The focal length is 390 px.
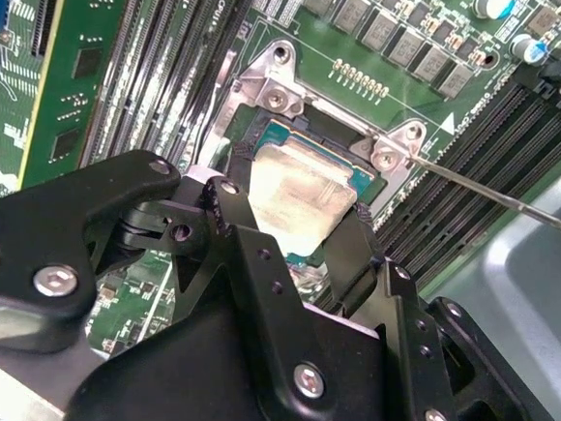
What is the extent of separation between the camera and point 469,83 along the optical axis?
134 mm

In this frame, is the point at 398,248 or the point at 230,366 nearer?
the point at 230,366

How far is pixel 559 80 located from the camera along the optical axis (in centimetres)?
11.8

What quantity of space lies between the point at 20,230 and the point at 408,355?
0.255ft

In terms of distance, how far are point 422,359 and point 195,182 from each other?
3.03 inches

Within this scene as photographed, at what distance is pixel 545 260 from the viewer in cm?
15.0

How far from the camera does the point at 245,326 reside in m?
0.071

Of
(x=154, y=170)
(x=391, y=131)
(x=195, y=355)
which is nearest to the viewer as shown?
(x=195, y=355)

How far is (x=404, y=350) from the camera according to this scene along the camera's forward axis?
0.082 m

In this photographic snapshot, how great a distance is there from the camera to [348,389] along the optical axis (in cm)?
7.2

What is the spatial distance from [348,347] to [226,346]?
0.095 ft

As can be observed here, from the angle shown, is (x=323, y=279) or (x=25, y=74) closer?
(x=25, y=74)

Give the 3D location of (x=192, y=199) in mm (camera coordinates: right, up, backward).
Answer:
(-25, 3, -109)

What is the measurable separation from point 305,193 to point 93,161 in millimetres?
82

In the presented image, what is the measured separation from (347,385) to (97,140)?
0.399ft

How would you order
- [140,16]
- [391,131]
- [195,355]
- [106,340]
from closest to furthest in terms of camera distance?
[195,355], [140,16], [391,131], [106,340]

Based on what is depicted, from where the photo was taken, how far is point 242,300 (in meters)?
0.075

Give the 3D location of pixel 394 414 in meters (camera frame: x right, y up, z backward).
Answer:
(0.021, -0.037, -0.070)

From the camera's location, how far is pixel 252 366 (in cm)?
6.5

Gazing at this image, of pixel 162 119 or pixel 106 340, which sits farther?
pixel 106 340

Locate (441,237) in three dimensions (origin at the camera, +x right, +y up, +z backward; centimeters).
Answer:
(7.0, -1.2, -16.8)

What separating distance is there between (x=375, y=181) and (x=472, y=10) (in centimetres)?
6.4

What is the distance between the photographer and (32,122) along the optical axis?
105 mm
